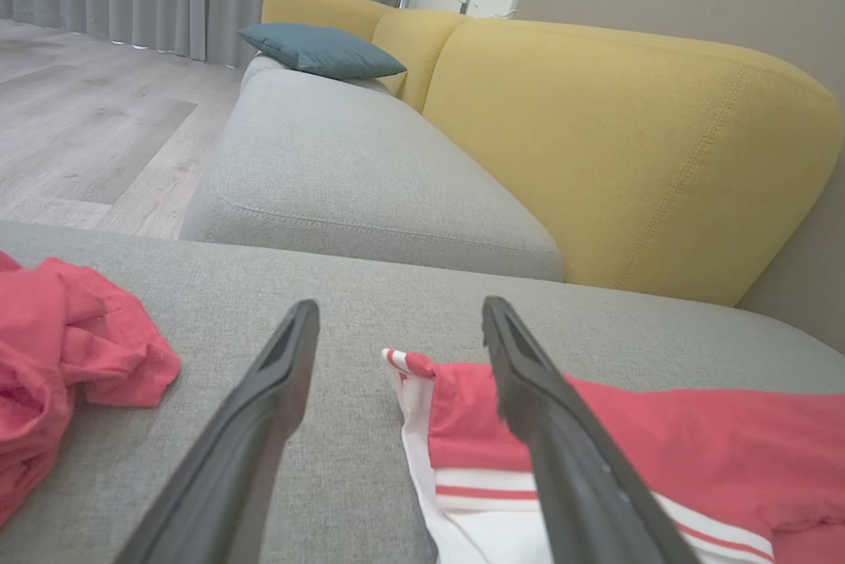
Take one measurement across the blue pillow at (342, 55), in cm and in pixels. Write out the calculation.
True span ≈ 64.9 cm
Edges: (239, 32), (405, 69)
Span in the image = √((405 - 239)² + (69 - 32)²) = 170 px
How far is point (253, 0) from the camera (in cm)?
300.1
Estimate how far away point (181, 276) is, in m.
0.290
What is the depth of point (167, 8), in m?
2.877
